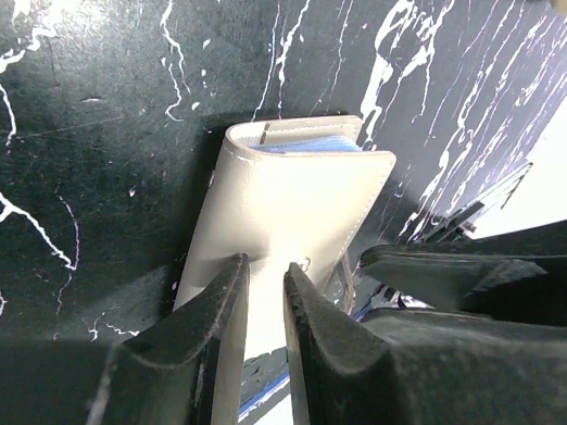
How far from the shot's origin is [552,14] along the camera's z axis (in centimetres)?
31.0

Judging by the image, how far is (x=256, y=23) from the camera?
0.113m

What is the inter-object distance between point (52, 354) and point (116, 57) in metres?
0.074

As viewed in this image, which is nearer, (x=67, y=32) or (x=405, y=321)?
(x=67, y=32)

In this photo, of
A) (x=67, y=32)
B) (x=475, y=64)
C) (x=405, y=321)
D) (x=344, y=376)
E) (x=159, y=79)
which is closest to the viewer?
(x=344, y=376)

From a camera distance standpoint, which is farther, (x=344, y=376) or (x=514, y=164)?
(x=514, y=164)

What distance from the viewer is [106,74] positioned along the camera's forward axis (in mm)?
90

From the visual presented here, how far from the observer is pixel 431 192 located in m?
0.352

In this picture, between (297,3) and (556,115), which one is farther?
(556,115)

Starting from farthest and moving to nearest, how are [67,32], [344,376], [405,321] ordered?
[405,321]
[67,32]
[344,376]

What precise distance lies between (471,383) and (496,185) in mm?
612

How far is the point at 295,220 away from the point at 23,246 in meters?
0.081

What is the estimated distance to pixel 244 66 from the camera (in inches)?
4.69

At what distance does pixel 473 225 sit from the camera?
56.3 cm

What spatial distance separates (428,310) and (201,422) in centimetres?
12.9

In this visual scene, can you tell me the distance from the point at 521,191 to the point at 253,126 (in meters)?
0.702

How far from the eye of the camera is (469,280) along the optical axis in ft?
0.628

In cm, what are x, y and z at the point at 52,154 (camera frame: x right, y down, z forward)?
(-5.1, -1.3, 9.2)

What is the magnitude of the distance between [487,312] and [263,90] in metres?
0.159

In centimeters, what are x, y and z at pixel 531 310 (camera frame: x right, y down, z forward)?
(11.4, 4.5, 19.7)

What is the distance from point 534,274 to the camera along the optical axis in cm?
18.4

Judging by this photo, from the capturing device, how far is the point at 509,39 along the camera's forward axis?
0.272 metres

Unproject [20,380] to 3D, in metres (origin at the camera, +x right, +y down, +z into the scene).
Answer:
(-0.020, 0.013, 0.032)
